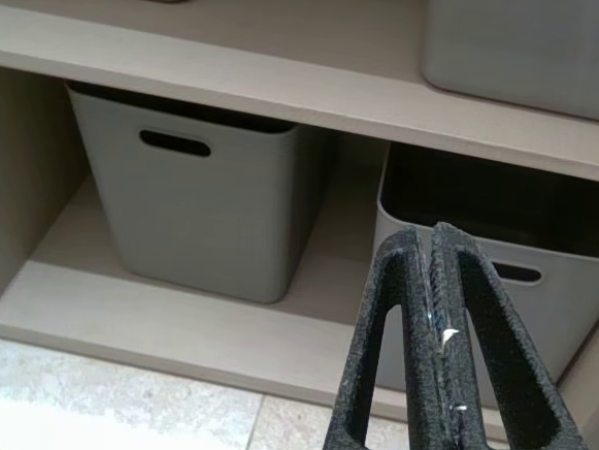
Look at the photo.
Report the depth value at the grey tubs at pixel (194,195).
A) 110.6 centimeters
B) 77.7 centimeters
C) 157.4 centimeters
B
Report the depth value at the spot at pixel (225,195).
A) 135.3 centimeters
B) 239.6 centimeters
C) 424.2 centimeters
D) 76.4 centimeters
D
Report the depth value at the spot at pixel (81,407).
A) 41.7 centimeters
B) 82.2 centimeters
B
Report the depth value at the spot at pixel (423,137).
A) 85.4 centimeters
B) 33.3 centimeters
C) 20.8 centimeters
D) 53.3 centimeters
D
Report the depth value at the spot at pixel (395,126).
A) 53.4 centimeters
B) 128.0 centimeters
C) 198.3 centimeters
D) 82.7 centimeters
A
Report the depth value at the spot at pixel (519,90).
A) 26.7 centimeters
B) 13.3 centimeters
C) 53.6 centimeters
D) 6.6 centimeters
C
